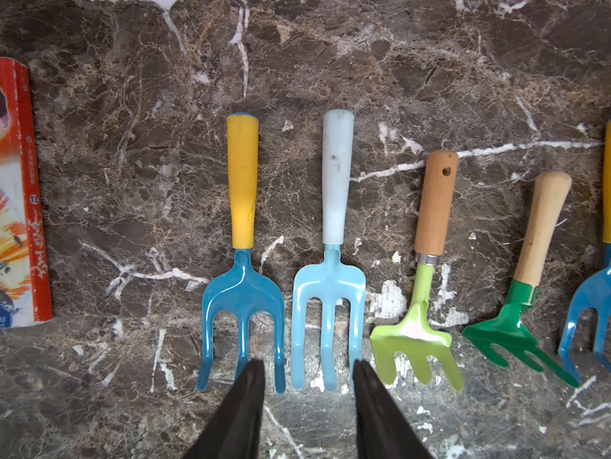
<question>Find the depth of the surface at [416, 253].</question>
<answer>roughly 220 mm</answer>
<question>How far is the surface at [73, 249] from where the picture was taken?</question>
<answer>roughly 227 mm</answer>
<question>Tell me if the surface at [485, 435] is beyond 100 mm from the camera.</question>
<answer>yes</answer>
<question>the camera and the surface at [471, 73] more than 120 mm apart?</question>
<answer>yes</answer>
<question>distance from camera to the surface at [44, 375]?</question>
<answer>roughly 231 mm</answer>
